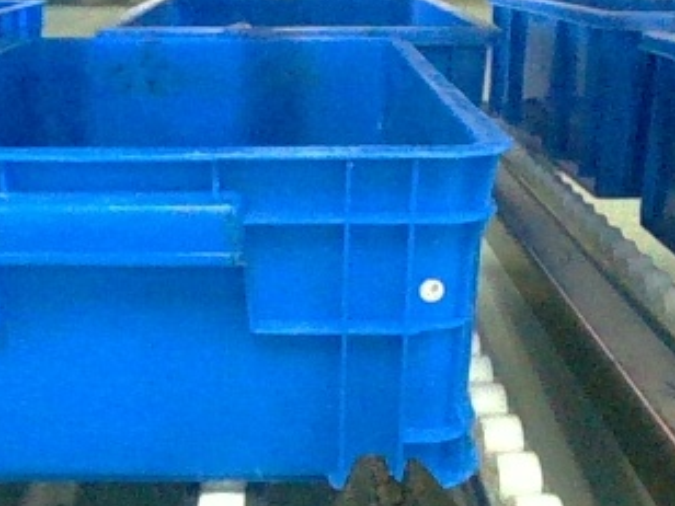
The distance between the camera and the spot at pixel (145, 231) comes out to 339 millimeters.
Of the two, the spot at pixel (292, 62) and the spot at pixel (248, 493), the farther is the spot at pixel (292, 62).
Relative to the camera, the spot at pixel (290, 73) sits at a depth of 757 millimeters.
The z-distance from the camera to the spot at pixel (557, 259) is 669 millimeters.
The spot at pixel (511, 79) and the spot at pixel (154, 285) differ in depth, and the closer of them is the spot at pixel (154, 285).
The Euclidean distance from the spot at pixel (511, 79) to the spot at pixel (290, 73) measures 452 millimeters.
